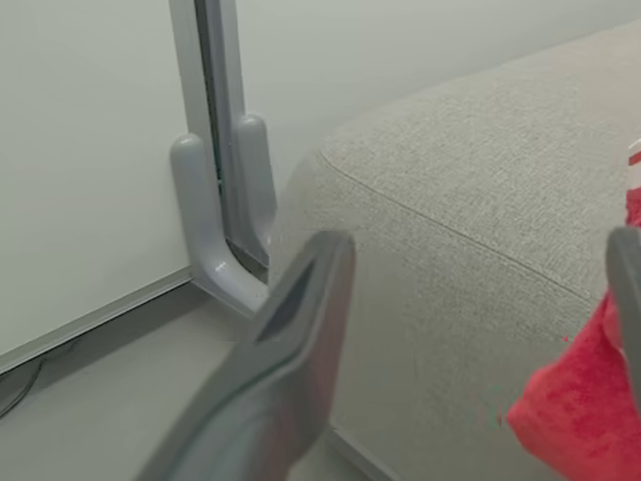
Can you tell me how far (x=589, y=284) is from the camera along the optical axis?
1.172 feet

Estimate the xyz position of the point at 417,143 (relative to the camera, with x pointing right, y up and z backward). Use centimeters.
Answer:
(7.2, 7.2, -49.9)

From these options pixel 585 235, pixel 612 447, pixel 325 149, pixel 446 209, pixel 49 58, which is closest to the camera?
pixel 612 447

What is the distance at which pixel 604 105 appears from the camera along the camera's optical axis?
0.501 meters

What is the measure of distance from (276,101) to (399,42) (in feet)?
0.696

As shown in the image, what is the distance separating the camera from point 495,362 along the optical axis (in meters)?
0.393

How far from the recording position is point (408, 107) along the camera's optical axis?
1.864 feet

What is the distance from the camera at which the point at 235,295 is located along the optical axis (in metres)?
0.844

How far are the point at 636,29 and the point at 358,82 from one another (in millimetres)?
377

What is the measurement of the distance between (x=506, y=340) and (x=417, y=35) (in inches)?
26.65

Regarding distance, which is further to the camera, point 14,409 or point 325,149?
point 14,409

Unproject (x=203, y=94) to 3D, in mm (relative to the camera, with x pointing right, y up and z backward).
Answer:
(-121, 160, -786)

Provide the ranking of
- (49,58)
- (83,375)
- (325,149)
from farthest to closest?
(83,375), (49,58), (325,149)

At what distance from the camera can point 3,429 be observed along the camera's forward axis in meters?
0.794

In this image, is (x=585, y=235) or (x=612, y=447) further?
(x=585, y=235)

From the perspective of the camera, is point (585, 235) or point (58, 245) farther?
point (58, 245)

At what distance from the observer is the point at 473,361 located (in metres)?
0.406

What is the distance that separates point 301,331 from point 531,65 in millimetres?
605

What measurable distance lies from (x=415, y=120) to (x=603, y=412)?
0.347 meters

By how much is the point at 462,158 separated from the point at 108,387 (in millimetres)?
531

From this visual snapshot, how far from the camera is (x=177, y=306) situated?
94.1 centimetres

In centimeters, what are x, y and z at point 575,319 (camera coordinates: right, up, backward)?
(13.8, -4.5, -35.4)

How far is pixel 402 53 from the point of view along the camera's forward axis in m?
0.955
